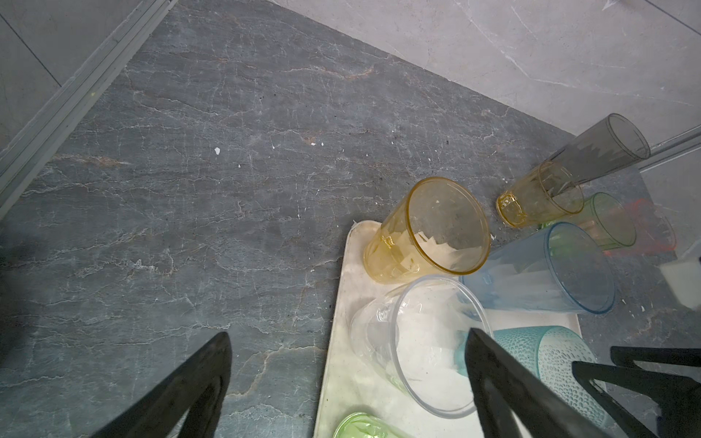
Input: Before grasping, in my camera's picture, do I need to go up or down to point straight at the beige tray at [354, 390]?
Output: down
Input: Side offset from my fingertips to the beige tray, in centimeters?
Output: right 0.5
